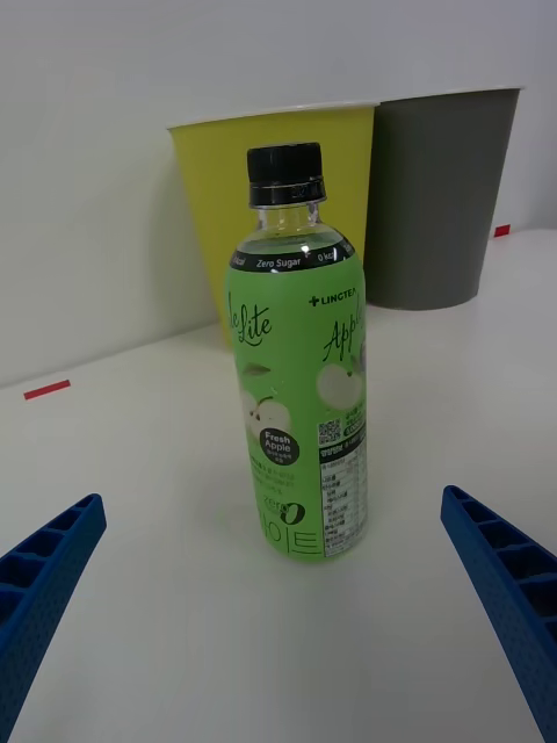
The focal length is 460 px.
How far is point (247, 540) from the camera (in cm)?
27.1
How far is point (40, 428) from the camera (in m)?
0.410
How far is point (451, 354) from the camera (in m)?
0.453
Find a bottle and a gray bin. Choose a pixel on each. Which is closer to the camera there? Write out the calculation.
Bottle: at (296, 303), depth: about 18.1 cm
Gray bin: at (434, 184), depth: about 49.2 cm
Depths: 18.1 < 49.2
Answer: bottle
